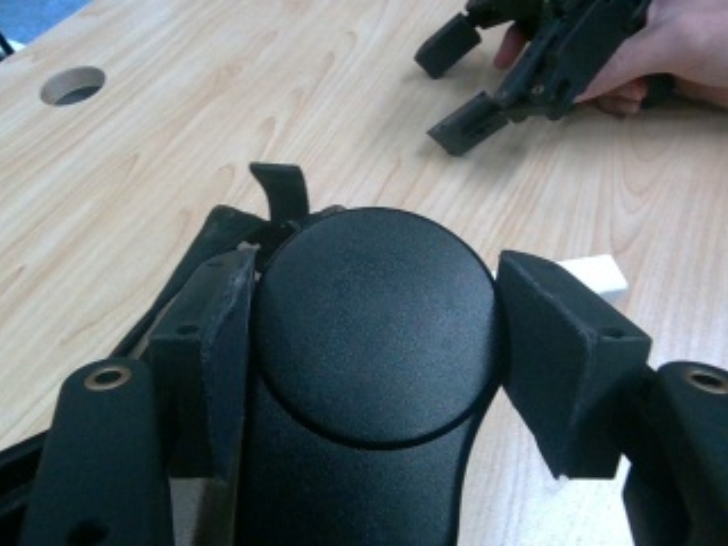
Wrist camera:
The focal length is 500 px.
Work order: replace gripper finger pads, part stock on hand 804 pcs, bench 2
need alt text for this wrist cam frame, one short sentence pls A gripper closes on a rounded black object over a wooden table while a hand rests near another gripper.
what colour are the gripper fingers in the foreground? Black
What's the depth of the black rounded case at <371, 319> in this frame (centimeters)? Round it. 9 cm.
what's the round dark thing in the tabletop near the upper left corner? A hole in the tabletop
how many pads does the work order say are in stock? The work order lists 804 pcs in stock.
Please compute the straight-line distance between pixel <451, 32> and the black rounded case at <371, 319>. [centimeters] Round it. 29 cm.
